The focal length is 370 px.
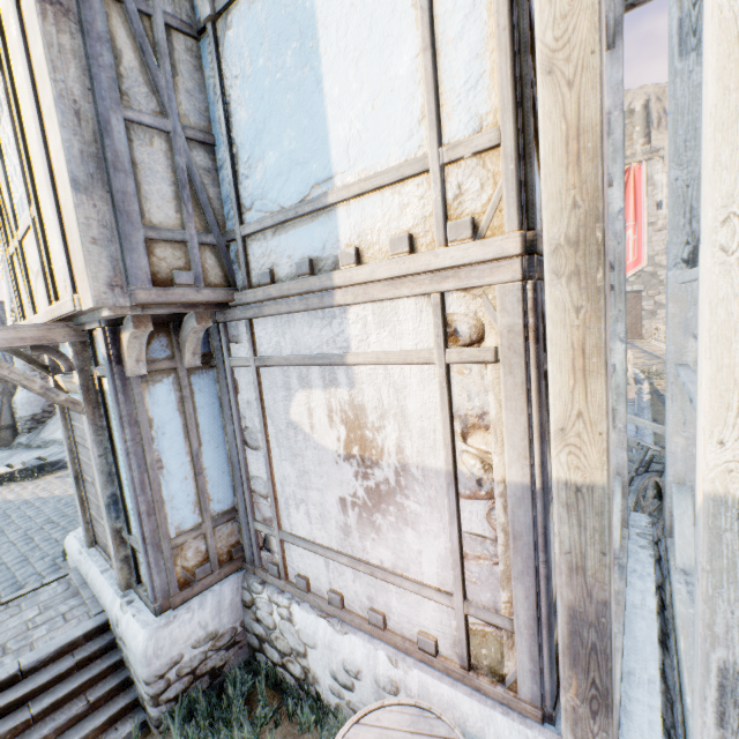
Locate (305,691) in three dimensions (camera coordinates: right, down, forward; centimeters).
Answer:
(-62, 313, 360)

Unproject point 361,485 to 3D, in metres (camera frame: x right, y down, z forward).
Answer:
(-0.06, 0.96, 3.06)

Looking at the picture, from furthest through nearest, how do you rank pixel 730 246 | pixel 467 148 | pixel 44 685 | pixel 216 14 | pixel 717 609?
pixel 44 685
pixel 216 14
pixel 467 148
pixel 717 609
pixel 730 246

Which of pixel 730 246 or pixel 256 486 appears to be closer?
pixel 730 246

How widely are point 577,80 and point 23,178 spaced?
4.66 m

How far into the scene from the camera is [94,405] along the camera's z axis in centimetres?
387

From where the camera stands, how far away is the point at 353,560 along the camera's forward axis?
321 cm

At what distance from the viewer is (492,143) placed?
2.03 m

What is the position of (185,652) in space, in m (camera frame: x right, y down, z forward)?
(-1.83, 2.81, 3.67)

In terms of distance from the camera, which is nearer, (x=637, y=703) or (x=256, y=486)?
(x=637, y=703)

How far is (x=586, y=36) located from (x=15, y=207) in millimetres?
5614

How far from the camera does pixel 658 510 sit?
5516 mm

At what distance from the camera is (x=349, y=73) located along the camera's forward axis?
8.25ft

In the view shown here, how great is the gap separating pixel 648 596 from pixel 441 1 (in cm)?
481

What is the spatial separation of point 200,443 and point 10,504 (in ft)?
31.2

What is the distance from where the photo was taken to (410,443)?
2713 millimetres

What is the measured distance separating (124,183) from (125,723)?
16.1ft

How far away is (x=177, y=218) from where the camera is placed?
3.21m

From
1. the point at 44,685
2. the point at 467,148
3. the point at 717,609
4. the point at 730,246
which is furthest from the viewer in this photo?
the point at 44,685

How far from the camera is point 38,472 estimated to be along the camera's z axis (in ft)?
38.1

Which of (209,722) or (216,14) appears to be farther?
(209,722)

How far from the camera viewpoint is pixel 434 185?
2.25 meters

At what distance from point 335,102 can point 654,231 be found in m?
35.5
